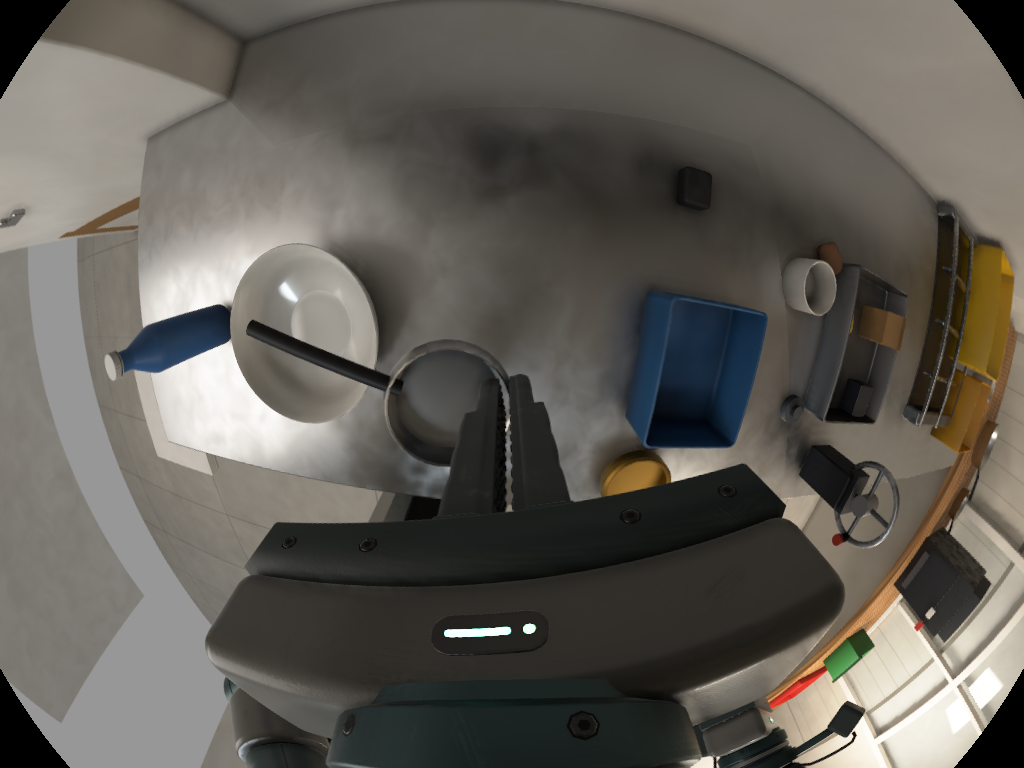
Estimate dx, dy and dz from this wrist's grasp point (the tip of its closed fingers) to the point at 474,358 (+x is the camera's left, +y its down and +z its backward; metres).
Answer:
(0.020, -0.022, -0.003)

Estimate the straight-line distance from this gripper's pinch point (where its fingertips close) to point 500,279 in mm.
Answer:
236

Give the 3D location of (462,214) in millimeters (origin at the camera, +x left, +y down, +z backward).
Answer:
(58, -198, -378)

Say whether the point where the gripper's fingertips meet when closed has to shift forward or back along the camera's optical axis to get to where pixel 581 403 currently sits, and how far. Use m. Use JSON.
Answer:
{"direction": "forward", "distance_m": 0.252}

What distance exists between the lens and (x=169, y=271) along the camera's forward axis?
379mm

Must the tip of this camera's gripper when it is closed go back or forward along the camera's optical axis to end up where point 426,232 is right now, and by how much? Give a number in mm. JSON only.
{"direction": "forward", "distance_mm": 176}

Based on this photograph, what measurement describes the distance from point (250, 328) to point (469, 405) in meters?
0.143

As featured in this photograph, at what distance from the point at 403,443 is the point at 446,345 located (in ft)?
0.223

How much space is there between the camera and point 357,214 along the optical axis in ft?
1.224

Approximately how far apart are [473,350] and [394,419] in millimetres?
67

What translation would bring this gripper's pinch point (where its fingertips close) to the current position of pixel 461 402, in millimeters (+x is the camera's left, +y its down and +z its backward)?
(29, 5, -10)

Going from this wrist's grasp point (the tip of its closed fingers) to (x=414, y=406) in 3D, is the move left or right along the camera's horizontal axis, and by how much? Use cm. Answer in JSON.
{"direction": "left", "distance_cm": 5.8}

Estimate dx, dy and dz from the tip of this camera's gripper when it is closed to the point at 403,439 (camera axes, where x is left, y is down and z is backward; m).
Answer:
(0.065, 0.028, -0.003)

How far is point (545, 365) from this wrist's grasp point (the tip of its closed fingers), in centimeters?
24.0

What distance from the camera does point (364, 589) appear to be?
0.057m

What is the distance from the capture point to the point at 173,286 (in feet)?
1.274

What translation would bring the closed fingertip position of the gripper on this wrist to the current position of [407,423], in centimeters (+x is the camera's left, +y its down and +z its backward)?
(6.4, 1.8, -0.8)

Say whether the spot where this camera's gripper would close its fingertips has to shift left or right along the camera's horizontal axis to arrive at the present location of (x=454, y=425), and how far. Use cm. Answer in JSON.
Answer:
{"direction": "left", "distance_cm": 3.4}

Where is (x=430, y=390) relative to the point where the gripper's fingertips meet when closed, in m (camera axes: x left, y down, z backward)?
(0.047, -0.003, -0.004)

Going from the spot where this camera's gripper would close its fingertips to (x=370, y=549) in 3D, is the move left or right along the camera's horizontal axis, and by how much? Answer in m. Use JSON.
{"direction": "left", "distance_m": 0.029}
